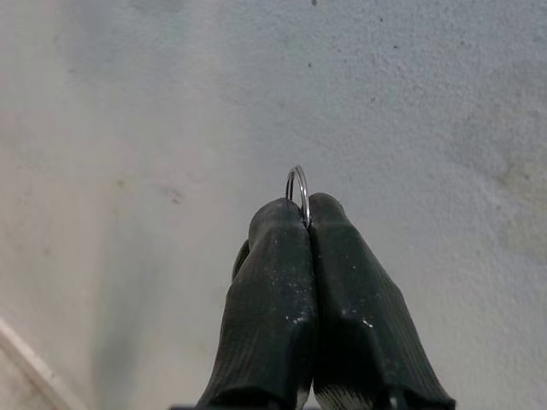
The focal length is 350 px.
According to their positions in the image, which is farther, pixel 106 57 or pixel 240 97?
pixel 106 57

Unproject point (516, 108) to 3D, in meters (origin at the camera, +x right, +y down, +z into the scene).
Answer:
(0.117, -0.044, 0.165)

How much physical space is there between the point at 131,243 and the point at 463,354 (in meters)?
0.331

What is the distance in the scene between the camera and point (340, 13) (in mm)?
194

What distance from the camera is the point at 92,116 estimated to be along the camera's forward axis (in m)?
0.345

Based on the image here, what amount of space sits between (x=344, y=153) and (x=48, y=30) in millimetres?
326

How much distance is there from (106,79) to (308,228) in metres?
0.311

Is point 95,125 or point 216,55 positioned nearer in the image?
point 216,55

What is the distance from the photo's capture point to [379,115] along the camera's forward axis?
20.0cm

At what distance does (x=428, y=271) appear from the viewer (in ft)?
0.700

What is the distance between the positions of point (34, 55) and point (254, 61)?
0.283m

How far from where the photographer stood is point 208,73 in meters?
0.255

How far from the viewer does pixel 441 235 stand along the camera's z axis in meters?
0.203

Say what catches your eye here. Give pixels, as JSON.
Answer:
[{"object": "thin metal key ring", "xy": [298, 187]}]

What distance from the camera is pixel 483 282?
0.198 metres

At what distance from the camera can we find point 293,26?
0.693 ft

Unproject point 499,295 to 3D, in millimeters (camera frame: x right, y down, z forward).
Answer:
(129, 54, 195)
